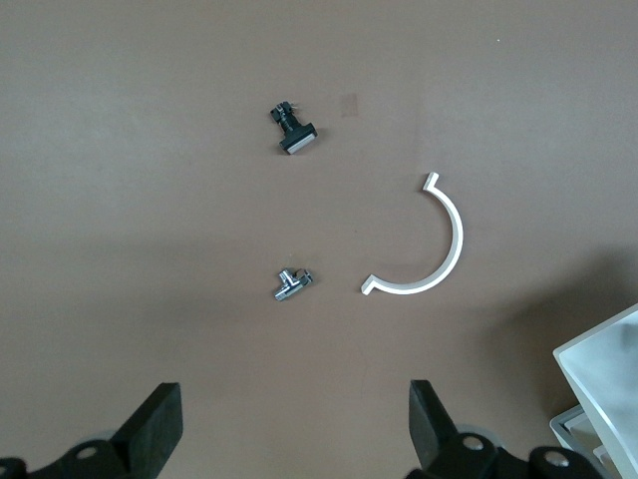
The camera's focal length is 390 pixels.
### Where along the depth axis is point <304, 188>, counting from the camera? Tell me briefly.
Seen from the camera, point <304, 188> lies at a depth of 545 mm.

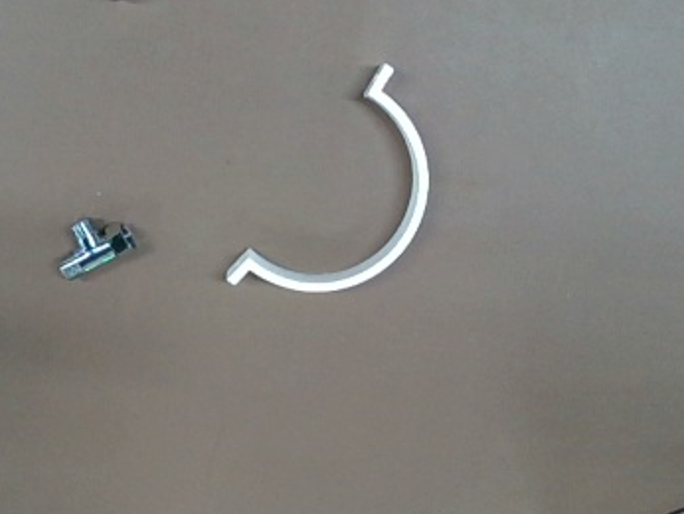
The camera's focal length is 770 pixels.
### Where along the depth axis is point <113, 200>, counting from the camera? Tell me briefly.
Seen from the camera, point <113, 200> lies at a depth of 560 mm.

